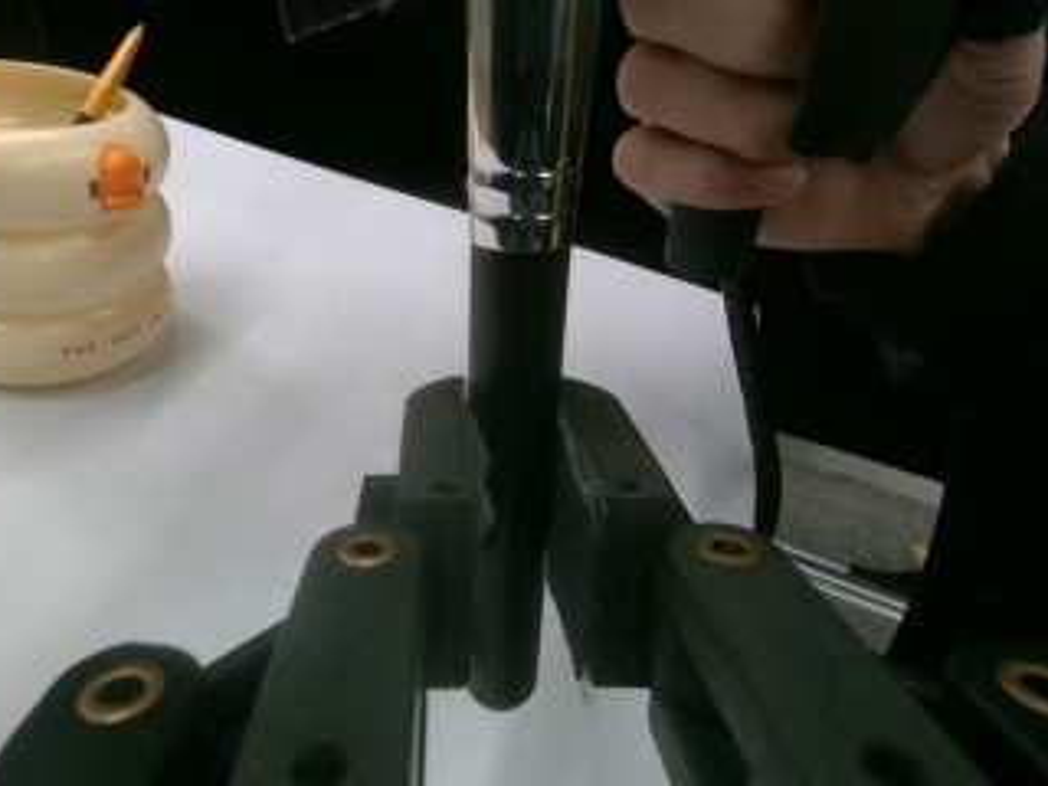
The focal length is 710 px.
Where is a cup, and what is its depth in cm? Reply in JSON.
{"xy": [18, 224], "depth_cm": 23.2}
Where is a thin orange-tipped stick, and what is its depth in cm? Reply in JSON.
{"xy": [112, 73], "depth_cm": 26.9}
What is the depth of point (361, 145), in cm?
97.8
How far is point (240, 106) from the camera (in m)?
1.060
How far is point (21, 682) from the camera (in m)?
0.183
